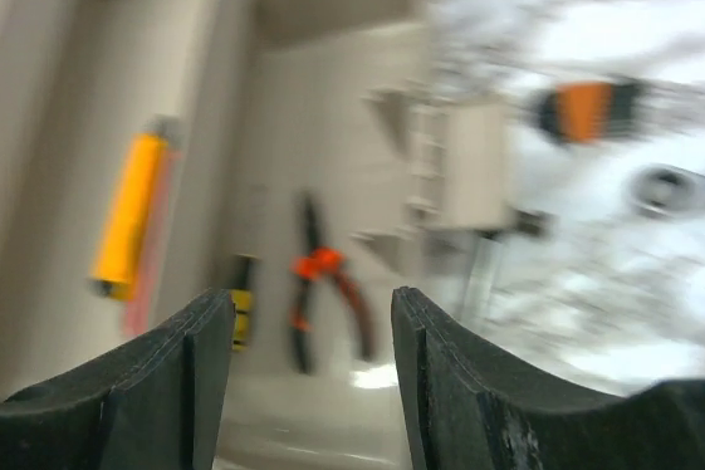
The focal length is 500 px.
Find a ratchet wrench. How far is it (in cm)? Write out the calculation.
Location: (665, 190)
Edge pixels: (680, 169), (680, 215)
Span in pixels = 215 - 169 = 46 px
Physical span ≈ 3.2 cm
Distance from the camera = focal length * physical span / span in pixels = 500 * 3.2 / 46 = 34.8 cm
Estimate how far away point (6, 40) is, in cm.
33.3
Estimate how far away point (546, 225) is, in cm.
36.3
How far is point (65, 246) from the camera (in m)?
0.37
